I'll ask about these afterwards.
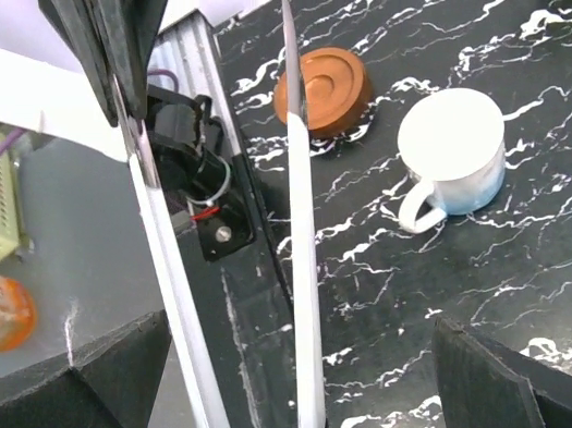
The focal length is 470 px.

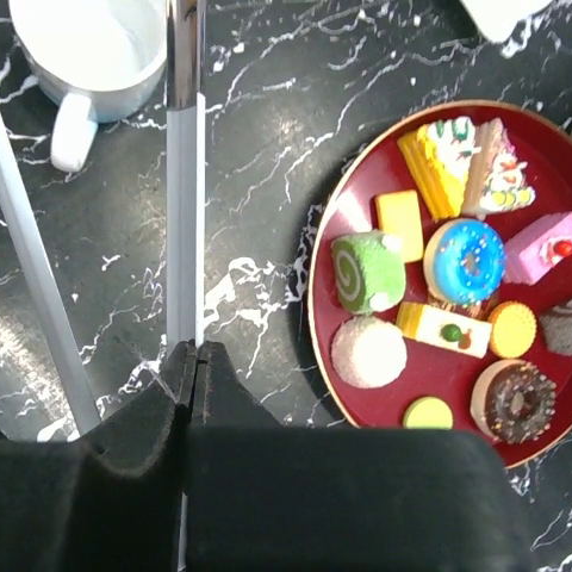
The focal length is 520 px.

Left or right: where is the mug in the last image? left
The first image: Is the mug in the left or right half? right
